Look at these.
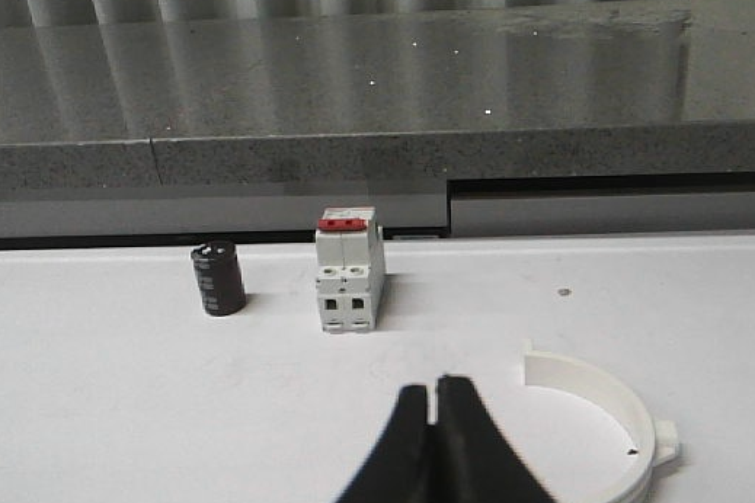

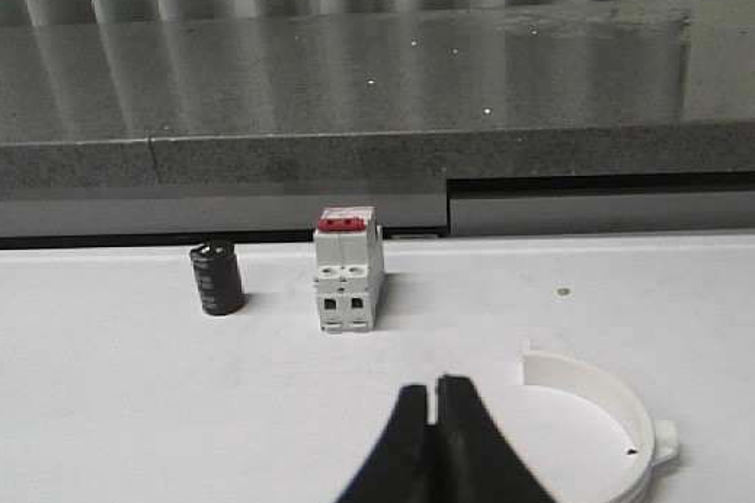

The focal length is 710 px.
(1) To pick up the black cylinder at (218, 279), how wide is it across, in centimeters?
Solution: It measures about 3.0 centimetres.
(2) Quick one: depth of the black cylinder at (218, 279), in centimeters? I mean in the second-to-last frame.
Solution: 49.3 centimetres from the camera.
